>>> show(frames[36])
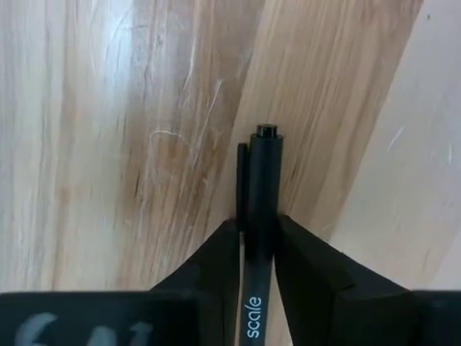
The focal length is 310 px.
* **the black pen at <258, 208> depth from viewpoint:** 96 millimetres
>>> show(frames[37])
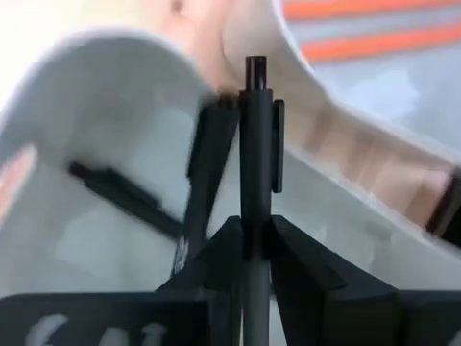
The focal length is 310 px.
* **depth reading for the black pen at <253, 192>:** 97 millimetres
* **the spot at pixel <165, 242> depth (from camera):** 163 millimetres
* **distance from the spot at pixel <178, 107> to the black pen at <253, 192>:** 73 millimetres
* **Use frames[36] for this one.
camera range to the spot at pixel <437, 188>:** 103 millimetres
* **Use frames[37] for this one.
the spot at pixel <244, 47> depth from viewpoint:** 147 millimetres
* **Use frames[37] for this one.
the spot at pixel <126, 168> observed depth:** 150 millimetres
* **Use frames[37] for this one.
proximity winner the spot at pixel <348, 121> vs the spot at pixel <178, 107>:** the spot at pixel <178, 107>
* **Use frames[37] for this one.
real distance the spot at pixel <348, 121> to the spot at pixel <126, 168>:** 122 millimetres
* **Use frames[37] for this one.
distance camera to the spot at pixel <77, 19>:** 131 millimetres
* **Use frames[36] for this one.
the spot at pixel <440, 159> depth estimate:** 100 millimetres
